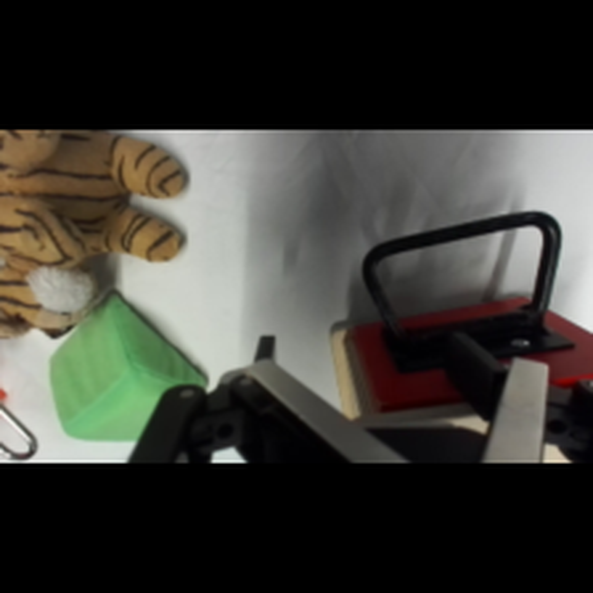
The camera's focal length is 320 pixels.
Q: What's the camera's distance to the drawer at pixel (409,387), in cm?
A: About 15.9 cm
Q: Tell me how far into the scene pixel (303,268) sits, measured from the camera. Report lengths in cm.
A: About 22.2 cm
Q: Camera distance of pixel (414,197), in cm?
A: About 20.6 cm
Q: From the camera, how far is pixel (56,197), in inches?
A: About 6.5 in
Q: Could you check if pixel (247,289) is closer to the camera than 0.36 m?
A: Yes
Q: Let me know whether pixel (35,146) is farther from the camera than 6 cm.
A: Yes
